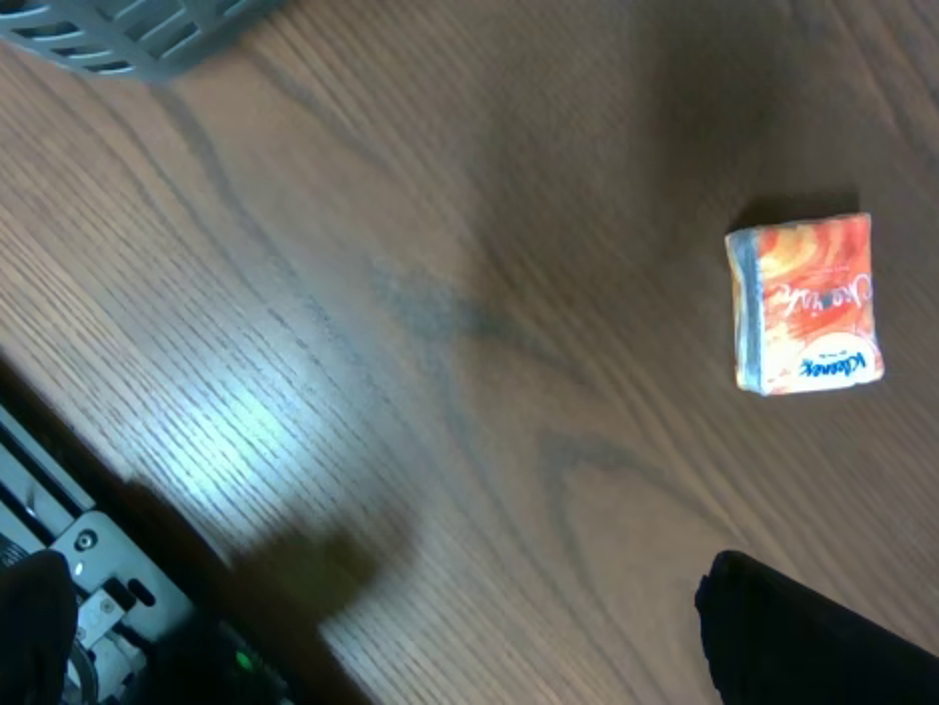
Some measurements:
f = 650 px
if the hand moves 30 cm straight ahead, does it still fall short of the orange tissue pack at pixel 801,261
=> No.
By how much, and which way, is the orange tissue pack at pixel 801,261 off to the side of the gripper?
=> Right 177 mm.
